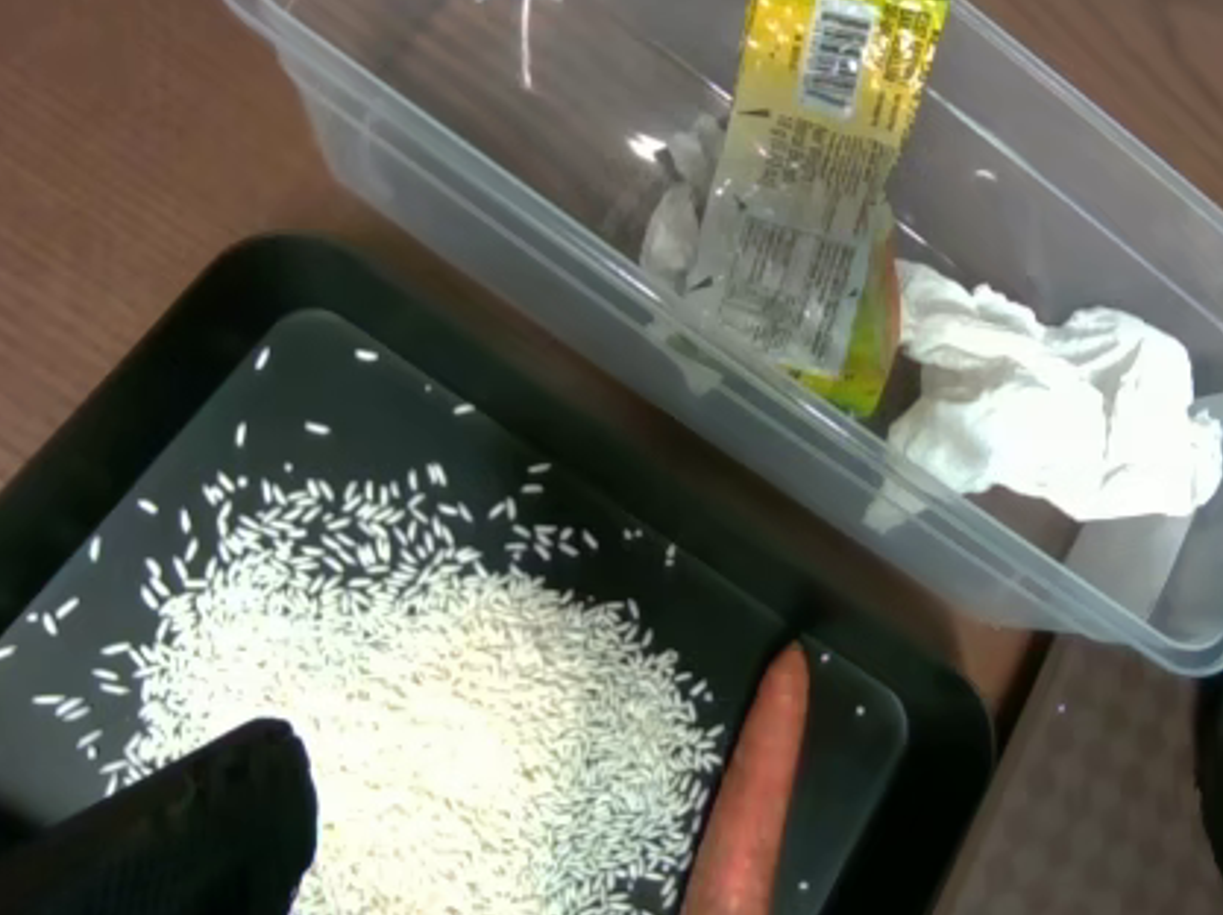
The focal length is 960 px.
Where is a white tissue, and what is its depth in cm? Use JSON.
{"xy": [1048, 414], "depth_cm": 30.5}
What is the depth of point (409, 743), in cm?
27.7
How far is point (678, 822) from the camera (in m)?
0.297
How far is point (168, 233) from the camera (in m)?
0.286
